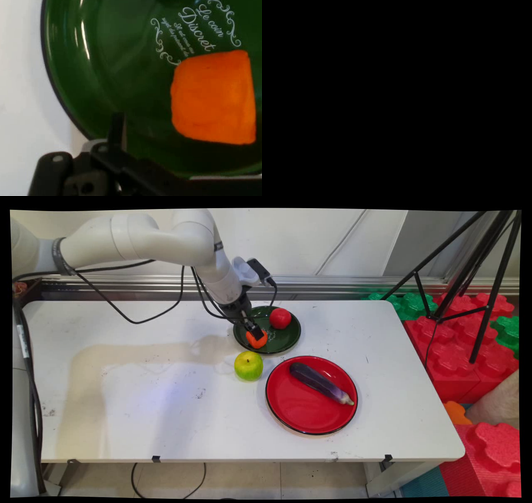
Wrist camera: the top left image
Tell me how wide the block at pixel (213, 96) is. (Unit: meters)

roughly 0.050 m

